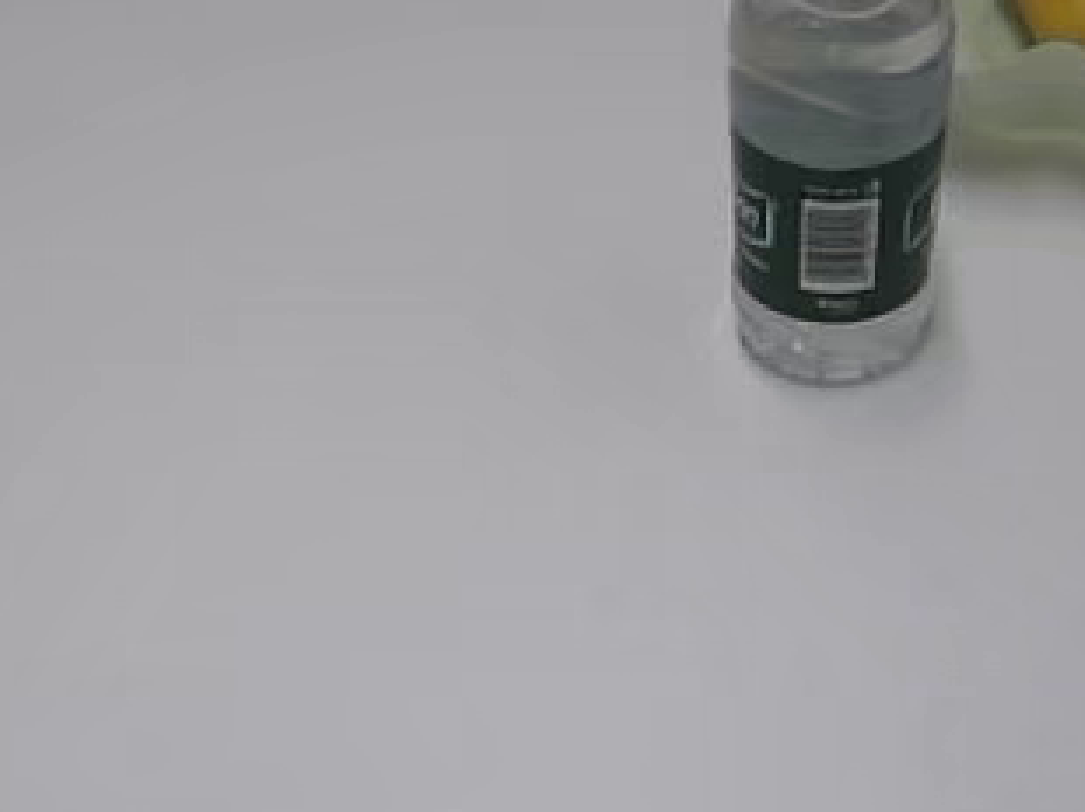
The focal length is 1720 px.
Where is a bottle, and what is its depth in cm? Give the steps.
Location: (841, 19)
Edge pixels: (733, 92), (946, 92)
Size in pixels = 946 - 733 = 213 px
Real size ≈ 5.6 cm
Depth = focal length * real size / size in pixels = 1720 * 5.6 / 213 = 45.2 cm
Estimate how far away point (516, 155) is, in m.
0.59
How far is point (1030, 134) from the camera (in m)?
0.57
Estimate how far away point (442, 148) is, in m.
0.59
